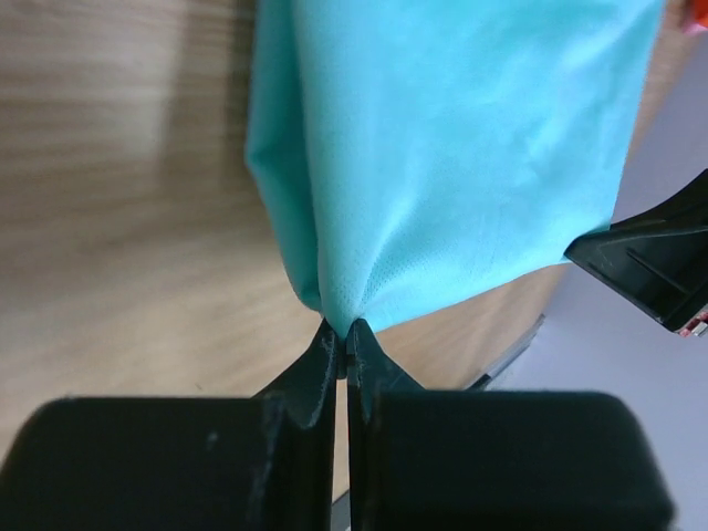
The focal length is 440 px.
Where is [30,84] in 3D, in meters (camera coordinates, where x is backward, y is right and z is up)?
(-0.088, -0.067, 0.038)

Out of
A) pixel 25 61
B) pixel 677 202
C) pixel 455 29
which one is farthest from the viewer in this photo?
pixel 677 202

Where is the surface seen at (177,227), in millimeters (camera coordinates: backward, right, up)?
(-132, -54, 12)

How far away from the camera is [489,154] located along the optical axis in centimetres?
18.9

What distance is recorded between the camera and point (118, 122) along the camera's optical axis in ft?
0.342

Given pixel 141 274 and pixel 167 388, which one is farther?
pixel 167 388

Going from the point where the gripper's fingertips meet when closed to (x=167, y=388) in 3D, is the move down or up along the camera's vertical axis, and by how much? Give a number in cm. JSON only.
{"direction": "down", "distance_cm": 2.9}

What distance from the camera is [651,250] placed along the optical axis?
0.265 meters

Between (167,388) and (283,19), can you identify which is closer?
(283,19)

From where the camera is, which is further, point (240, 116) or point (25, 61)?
point (240, 116)

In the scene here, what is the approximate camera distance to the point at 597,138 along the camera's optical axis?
0.234m

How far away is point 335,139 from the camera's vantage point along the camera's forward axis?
0.413 ft

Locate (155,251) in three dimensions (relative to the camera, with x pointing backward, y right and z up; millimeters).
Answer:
(-131, -61, 5)

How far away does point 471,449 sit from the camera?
0.032 meters

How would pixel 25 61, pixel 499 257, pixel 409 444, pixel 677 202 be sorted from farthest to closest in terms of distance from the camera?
1. pixel 677 202
2. pixel 499 257
3. pixel 25 61
4. pixel 409 444

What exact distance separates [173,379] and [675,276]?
0.965ft

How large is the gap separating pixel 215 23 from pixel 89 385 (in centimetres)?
11.7

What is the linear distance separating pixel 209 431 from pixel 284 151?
0.111m

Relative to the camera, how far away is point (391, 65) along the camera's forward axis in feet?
0.446

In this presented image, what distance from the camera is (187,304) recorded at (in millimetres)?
152

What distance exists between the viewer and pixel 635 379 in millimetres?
717

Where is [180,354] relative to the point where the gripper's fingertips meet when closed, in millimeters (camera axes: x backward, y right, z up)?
(-14, -62, -14)

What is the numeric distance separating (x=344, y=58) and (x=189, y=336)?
11.0 cm

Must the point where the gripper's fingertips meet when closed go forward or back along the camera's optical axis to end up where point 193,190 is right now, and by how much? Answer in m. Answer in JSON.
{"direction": "back", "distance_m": 0.020}

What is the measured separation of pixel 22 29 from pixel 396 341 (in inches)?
10.75

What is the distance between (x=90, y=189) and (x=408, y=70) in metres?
0.102

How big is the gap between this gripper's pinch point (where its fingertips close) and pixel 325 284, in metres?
0.019
